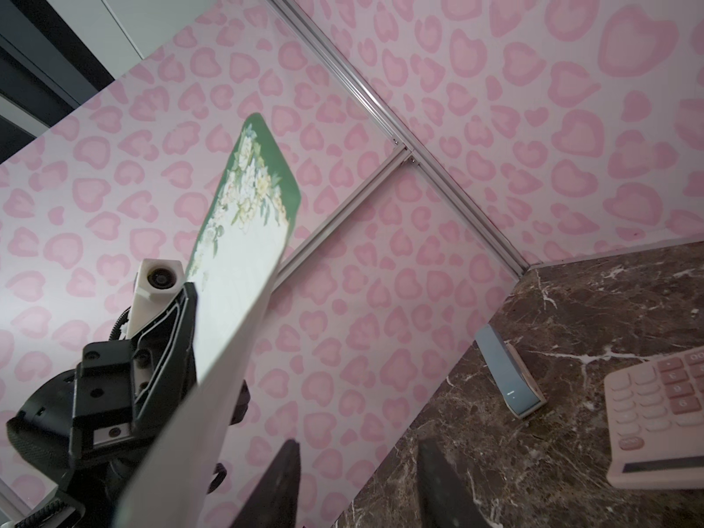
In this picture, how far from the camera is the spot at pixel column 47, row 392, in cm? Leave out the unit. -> 24.0
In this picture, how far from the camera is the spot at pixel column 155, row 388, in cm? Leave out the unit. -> 17.7
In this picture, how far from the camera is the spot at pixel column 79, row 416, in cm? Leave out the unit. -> 18.0
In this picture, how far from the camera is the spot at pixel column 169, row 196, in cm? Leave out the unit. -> 65.8
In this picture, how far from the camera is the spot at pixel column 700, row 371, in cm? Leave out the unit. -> 25.6
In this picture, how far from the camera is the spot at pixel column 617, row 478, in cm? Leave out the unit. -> 22.5
